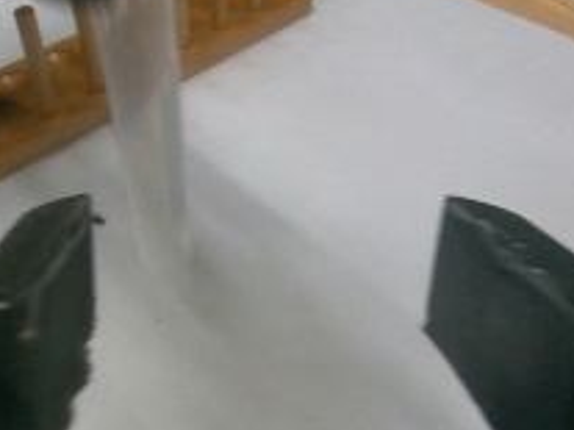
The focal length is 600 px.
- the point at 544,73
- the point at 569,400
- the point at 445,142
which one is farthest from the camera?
the point at 544,73

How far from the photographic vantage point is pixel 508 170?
1.044ft

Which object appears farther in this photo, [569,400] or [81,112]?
[81,112]

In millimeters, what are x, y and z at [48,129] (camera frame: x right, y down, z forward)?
(-123, -44, 296)

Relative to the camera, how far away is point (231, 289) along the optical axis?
10.12 inches

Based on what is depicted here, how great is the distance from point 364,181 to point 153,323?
0.127 m

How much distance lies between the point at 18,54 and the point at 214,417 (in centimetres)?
26.8

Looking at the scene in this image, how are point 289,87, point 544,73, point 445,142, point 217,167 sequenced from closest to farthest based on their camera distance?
point 217,167 < point 445,142 < point 289,87 < point 544,73

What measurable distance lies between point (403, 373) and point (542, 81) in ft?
0.707

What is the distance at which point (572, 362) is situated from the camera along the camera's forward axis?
0.240 ft

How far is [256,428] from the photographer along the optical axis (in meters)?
0.218

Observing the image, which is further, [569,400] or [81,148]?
[81,148]

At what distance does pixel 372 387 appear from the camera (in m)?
0.234

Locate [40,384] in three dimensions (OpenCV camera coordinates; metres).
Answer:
(-0.031, 0.021, 0.071)

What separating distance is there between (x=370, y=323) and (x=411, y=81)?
0.554 ft

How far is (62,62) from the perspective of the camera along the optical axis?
13.05 inches

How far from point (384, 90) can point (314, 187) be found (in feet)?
0.297

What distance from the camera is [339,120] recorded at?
0.336 metres

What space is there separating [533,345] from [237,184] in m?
0.227

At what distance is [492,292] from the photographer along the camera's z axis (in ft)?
0.286

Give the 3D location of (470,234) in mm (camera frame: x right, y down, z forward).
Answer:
(26, 3, 93)

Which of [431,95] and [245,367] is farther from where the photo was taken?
[431,95]

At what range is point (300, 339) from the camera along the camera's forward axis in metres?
0.244
